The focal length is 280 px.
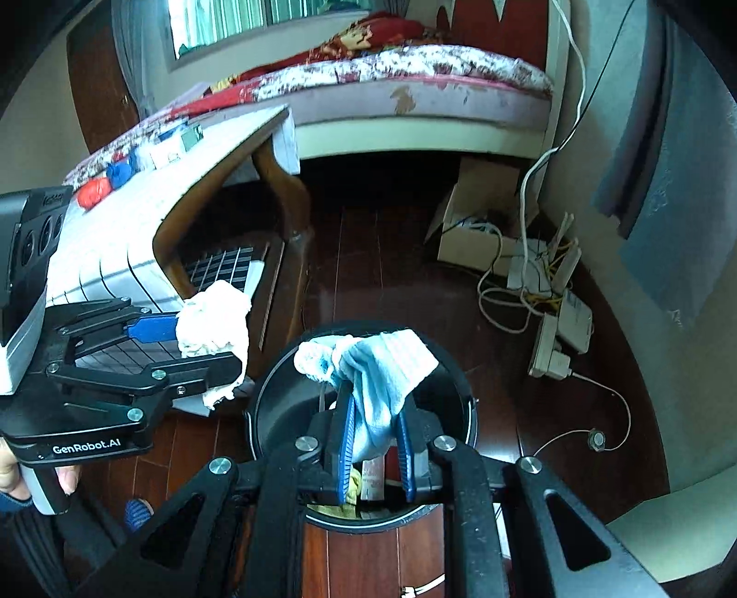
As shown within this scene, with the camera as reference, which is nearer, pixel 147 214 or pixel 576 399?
pixel 147 214

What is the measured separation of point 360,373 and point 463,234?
2.087 ft

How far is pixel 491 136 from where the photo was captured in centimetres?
61.0

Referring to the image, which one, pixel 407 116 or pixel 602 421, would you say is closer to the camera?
pixel 602 421

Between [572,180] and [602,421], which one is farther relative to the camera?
[572,180]

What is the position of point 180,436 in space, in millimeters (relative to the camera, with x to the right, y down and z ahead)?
(-421, 264, 484)

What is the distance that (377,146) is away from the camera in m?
0.644

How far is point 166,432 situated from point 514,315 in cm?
86.6

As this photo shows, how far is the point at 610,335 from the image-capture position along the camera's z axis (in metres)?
0.507

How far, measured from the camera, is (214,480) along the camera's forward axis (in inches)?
2.17

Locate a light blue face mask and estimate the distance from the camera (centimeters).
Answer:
[373, 382], 10.3 centimeters

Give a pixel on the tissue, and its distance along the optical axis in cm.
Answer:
(214, 322), 12.8 cm

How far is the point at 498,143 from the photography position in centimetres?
62.5

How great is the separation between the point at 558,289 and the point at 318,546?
75.9 cm

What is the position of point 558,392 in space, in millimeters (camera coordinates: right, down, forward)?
(398, 157, 488)

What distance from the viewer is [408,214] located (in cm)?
90.2

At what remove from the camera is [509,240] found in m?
0.622

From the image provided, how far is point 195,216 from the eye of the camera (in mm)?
212

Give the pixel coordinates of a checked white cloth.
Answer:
(120,244)

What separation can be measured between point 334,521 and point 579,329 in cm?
64.8

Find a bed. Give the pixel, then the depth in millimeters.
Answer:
[415, 78], 489 millimeters
